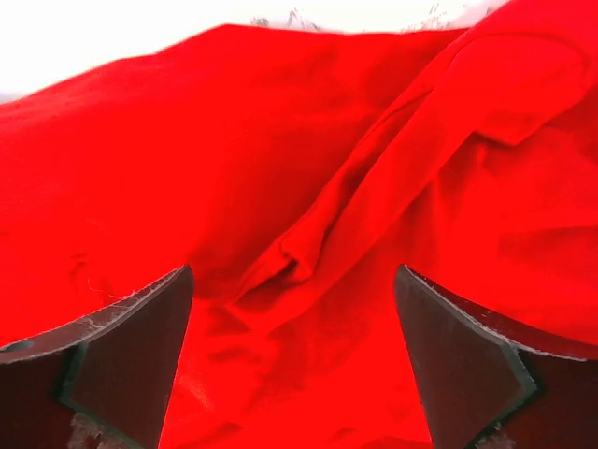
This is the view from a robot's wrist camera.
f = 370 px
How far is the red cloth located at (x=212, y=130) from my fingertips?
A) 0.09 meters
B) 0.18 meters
A) 0.09 meters

